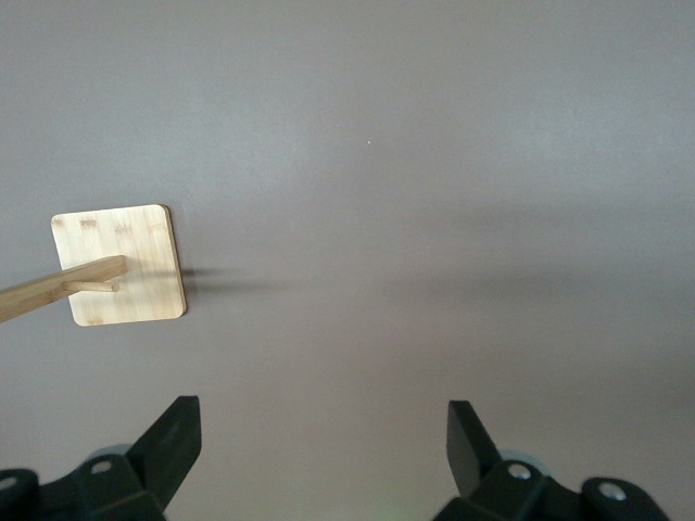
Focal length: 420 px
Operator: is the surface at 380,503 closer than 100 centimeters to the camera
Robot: Yes
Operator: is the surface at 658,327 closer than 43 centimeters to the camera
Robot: No
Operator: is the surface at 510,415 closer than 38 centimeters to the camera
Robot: No
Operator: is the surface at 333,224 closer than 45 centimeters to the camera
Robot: No
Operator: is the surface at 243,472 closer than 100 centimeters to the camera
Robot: Yes
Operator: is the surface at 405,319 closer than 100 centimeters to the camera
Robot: Yes
